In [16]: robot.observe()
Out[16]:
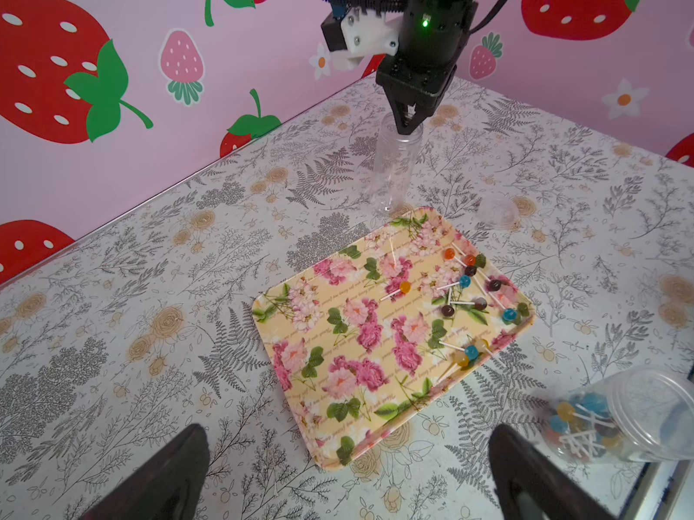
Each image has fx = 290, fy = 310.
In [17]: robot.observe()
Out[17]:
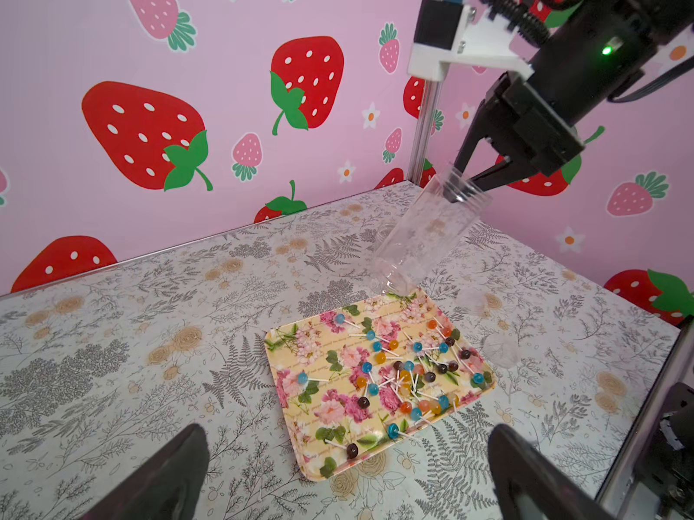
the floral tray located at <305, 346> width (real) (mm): 207
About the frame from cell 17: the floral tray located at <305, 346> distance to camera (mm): 437
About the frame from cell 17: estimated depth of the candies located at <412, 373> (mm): 410
